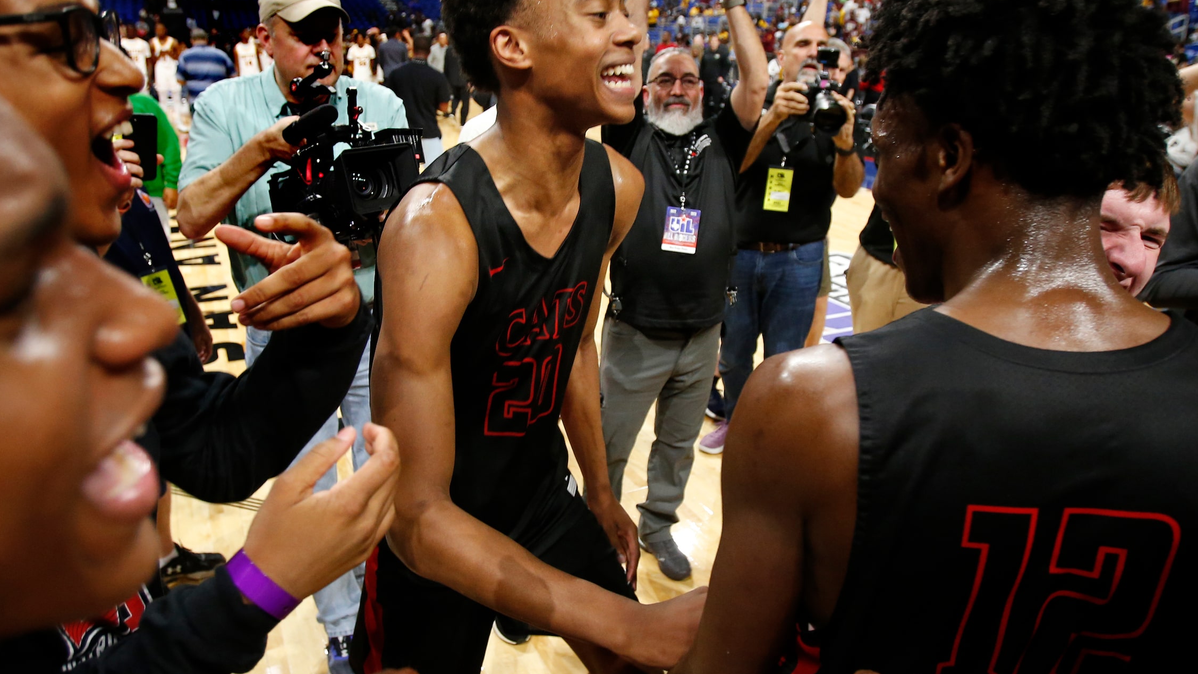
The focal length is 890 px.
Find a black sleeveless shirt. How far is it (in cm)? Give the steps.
Location: (520, 348)
Endpoints: (508, 533), (586, 141)
Span in pixels = sqrt((586 - 508)^2 + (533 - 141)^2) = 400 px
Physical span ≈ 74.8 cm
Depth = focal length * physical span / span in pixels = 890 * 74.8 / 400 = 166.4 cm
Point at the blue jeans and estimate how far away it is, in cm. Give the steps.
Location: (354, 414)
Endpoints: (345, 632), (369, 345)
Span in pixels = sqrt((369 - 345)^2 + (632 - 345)^2) = 288 px
Physical span ≈ 70.6 cm
Depth = focal length * physical span / span in pixels = 890 * 70.6 / 288 = 218.2 cm
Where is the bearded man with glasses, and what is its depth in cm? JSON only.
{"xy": [674, 258], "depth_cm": 247.3}
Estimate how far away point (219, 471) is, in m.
1.29
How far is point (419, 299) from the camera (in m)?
1.49
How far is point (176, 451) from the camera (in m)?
1.30
